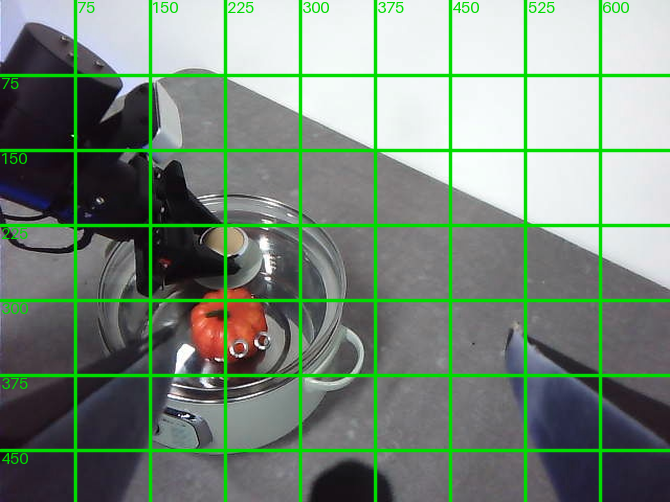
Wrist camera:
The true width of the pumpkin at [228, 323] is 0.079 m.
